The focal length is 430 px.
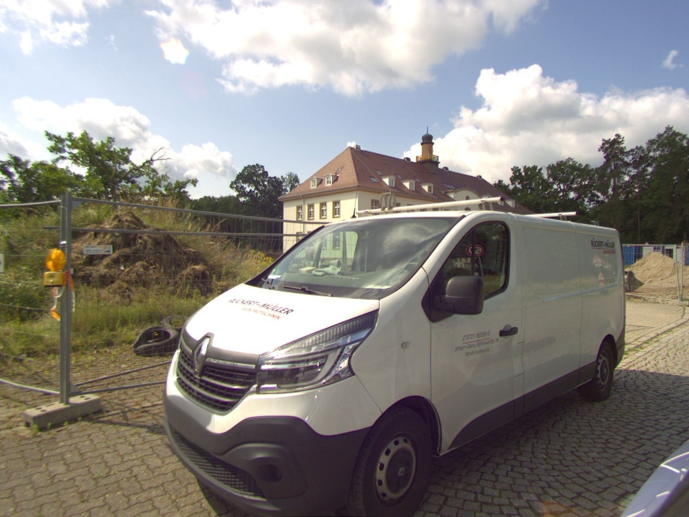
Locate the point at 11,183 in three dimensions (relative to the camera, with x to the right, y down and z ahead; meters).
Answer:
(-33.49, -7.23, 41.81)

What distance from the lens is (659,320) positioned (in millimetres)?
10899

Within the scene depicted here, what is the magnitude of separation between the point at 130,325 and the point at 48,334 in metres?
1.13

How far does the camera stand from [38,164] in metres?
43.4

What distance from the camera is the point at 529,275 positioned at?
140 inches

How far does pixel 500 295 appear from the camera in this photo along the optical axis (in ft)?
10.7

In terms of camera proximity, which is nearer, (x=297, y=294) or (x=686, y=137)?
(x=297, y=294)

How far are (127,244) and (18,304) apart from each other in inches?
108

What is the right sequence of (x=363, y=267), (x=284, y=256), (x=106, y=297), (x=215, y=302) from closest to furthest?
(x=215, y=302) < (x=284, y=256) < (x=363, y=267) < (x=106, y=297)

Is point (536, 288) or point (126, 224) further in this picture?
point (126, 224)

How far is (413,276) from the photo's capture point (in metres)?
2.72

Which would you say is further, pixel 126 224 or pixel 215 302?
pixel 126 224

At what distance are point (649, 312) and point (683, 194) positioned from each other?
79.3m

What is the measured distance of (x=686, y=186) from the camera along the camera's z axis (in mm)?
70095

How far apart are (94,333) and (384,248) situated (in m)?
4.97

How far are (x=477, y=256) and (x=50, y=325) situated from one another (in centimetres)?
662

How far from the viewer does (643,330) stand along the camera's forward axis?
942 cm

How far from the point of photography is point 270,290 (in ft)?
11.1

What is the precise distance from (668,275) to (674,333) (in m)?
26.5

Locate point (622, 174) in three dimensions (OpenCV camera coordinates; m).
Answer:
(50.87, -14.83, 80.02)

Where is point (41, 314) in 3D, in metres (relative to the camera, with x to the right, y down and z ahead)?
(-5.47, 0.98, 7.56)

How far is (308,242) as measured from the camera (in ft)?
13.4

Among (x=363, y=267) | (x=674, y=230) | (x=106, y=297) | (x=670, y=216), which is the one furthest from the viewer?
(x=674, y=230)
